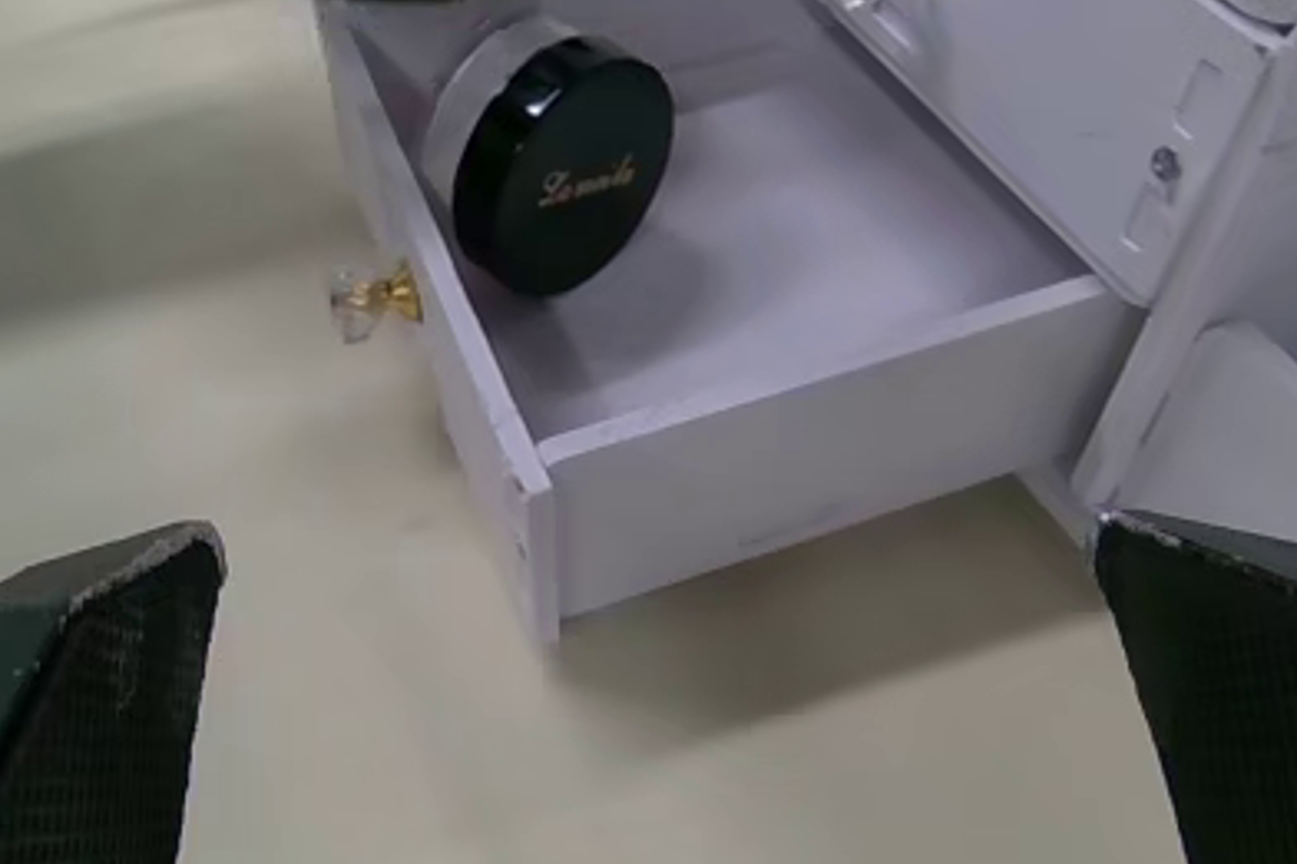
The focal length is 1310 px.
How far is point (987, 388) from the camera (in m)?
0.240
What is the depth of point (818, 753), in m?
0.241
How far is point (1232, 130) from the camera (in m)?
0.190
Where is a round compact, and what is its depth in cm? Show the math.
Position in the image: (554, 124)
Edge pixels: (483, 265), (603, 40)
Apparent span = √((603 - 483)² + (265 - 40)²) = 255 px
True span ≈ 5.1 cm
Distance from the camera = focal length × true span / apparent span = 1310 × 5.1 / 255 = 26.2 cm
